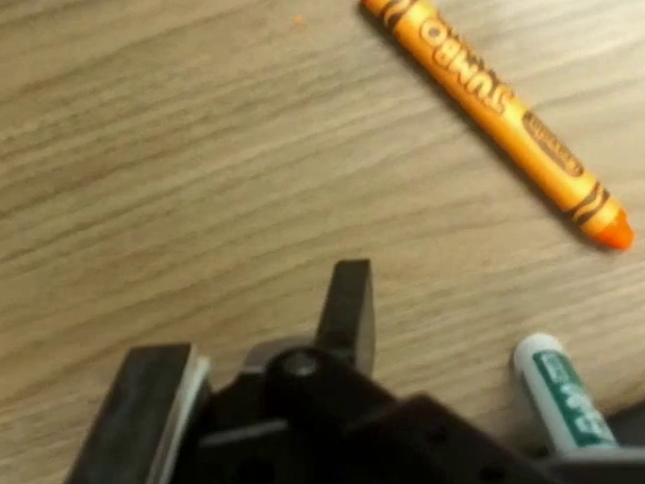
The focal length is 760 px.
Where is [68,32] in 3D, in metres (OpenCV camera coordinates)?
(-0.083, -0.070, 0.267)

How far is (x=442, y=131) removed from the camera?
0.253 metres

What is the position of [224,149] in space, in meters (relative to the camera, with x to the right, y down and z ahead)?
(-0.032, -0.032, 0.266)

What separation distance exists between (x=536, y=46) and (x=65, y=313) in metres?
0.188

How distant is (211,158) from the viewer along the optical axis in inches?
10.54

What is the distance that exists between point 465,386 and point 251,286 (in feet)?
0.274

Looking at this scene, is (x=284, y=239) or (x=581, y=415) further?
(x=284, y=239)

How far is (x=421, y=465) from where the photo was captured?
0.088 m

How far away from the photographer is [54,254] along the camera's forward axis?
28.4 centimetres

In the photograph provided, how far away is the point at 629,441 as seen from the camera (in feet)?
0.834

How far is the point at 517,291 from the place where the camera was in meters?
0.260

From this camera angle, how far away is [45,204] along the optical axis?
0.920 feet

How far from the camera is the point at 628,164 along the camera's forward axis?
0.803ft

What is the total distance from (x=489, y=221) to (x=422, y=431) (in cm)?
17.2

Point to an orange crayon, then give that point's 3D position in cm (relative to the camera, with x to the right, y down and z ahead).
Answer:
(498,110), at (5.5, -4.1, 23.4)

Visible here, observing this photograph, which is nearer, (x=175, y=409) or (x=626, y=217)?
(x=175, y=409)

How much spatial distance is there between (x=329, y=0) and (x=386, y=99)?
0.037m

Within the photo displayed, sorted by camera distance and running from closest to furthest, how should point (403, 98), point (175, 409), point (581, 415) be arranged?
point (175, 409) → point (581, 415) → point (403, 98)
